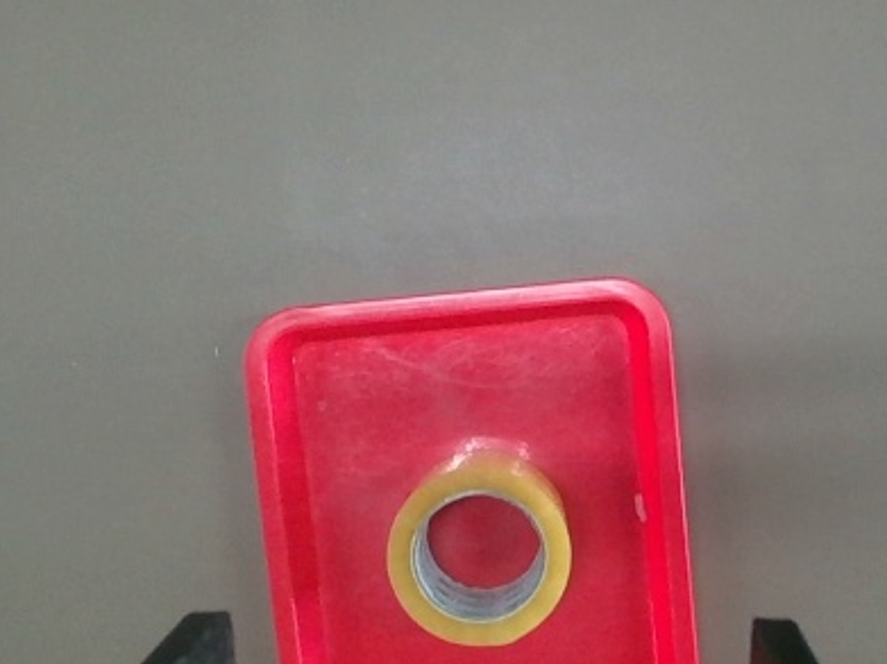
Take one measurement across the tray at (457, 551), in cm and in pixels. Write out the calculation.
Real size ≈ 26.6 cm
Opposite edges: (269, 570), (685, 529)
Size in pixels = √((685 − 269)² + (570 − 529)²) = 418 px
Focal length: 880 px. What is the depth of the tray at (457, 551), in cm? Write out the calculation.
Depth = focal length × real size / size in pixels = 880 × 26.6 / 418 = 56.0 cm
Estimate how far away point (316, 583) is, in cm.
57.9
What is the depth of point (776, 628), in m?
0.139
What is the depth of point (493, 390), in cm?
57.8
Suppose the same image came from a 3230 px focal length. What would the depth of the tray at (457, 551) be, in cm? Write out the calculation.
Depth = focal length × real size / size in pixels = 3230 × 26.6 / 418 = 205.5 cm
